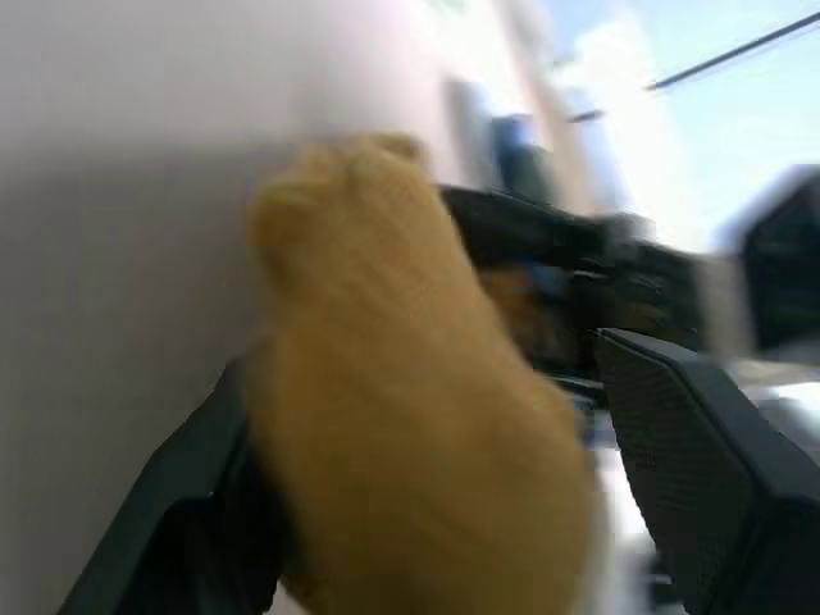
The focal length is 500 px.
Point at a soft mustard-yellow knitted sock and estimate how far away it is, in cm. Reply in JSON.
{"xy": [426, 460], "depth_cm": 6.3}
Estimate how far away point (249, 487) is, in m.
0.064
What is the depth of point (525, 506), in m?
0.067
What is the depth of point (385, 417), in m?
0.064
